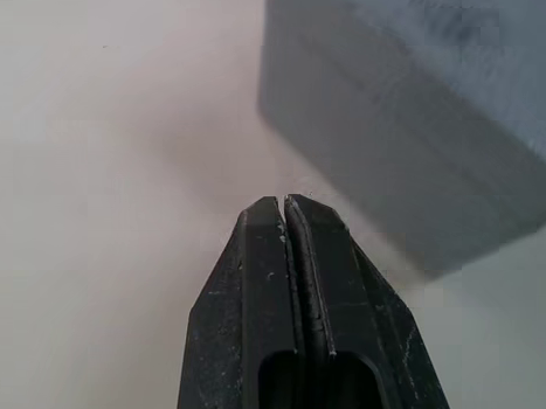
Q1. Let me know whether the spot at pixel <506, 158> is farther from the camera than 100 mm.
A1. Nope

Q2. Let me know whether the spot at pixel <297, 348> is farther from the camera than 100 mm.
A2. Nope

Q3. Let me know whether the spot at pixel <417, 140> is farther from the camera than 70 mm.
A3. Yep

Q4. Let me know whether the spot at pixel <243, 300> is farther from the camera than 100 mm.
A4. Nope

